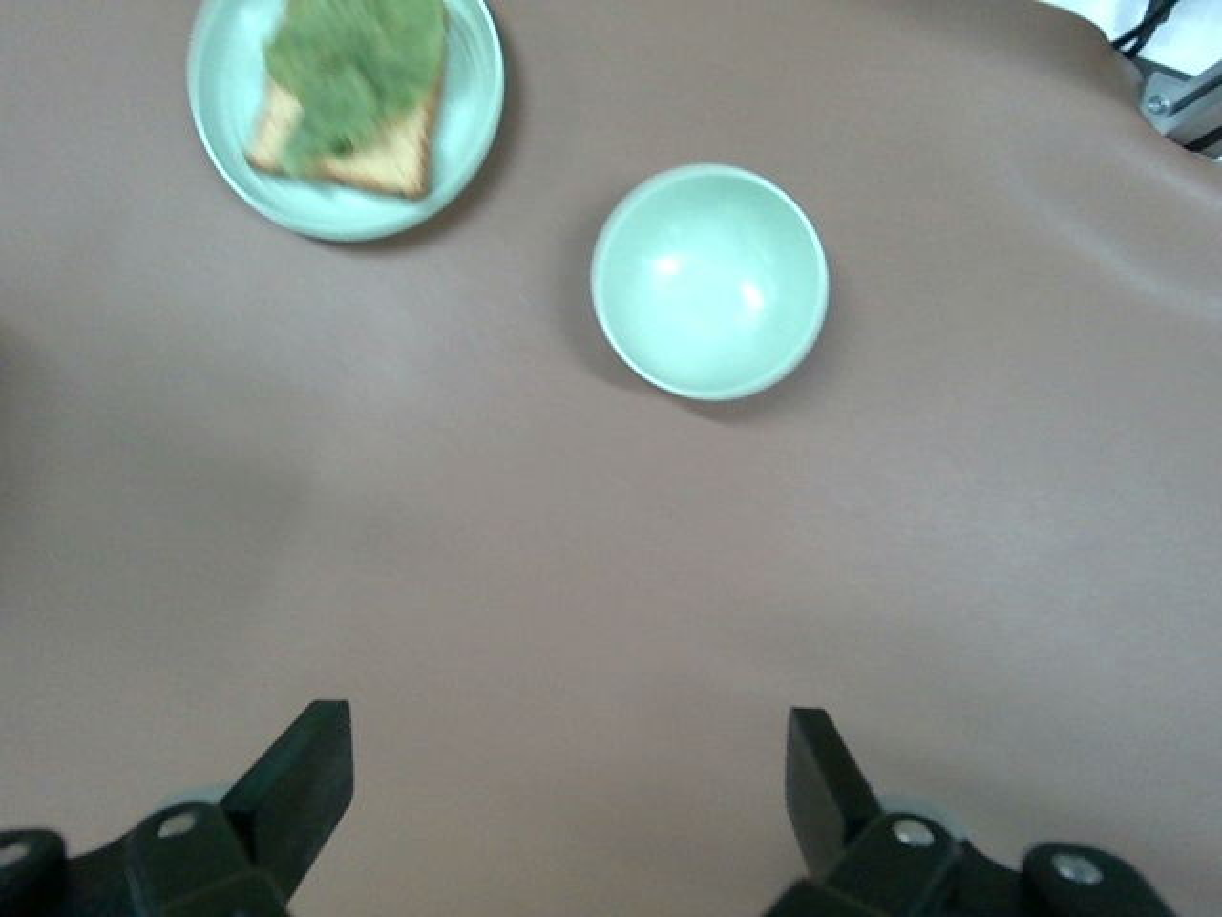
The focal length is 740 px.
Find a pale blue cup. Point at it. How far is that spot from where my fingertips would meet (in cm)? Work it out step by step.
Where the fingertips would meet: at (570, 746), depth ≈ 16.4 cm
Pale blue cup: at (711, 262), depth ≈ 47.1 cm
Ahead = object depth - fingertip depth = 47.1 - 16.4 = 30.7 cm
Right of the fingertips ≈ 7.0 cm
Down from the fingertips ≈ -19.2 cm
Total distance = √(ahead² + right² + down²) = √(30.7² + 7.0² + (-19.2)²) = 36.9 cm
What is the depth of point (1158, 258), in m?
0.47
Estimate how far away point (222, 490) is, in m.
0.49
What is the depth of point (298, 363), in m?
0.49
